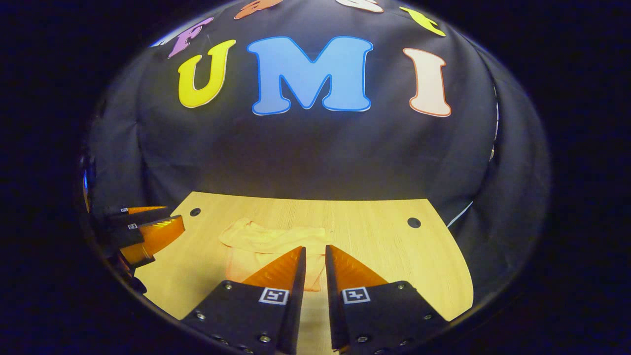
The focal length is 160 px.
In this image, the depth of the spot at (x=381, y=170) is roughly 53 centimeters.
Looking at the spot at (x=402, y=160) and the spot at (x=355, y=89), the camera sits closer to the spot at (x=355, y=89).
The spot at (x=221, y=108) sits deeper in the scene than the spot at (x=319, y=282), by 11 centimeters.
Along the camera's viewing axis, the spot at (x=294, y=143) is 50 centimeters out.
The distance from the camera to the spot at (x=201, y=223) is 46 centimeters.
